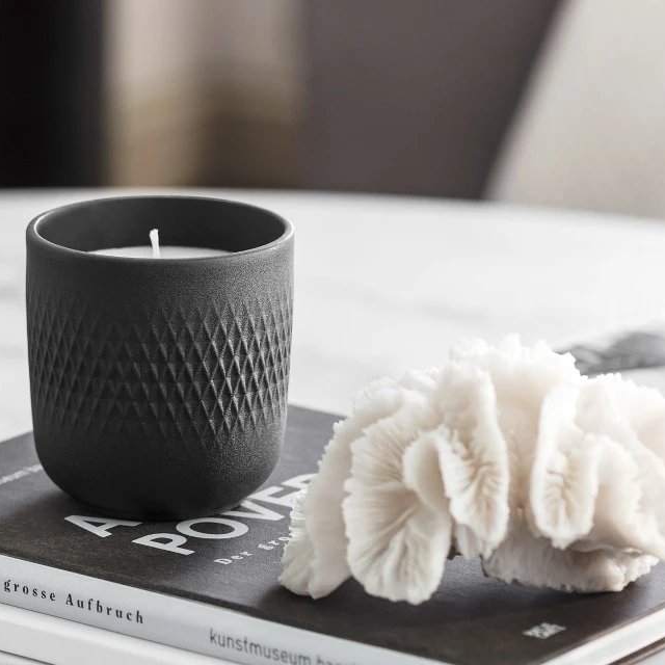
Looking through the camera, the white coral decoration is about 74.1 centimetres away.
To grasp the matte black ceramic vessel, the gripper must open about 8.2 centimetres.
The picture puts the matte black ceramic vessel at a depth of 81.1 centimetres.
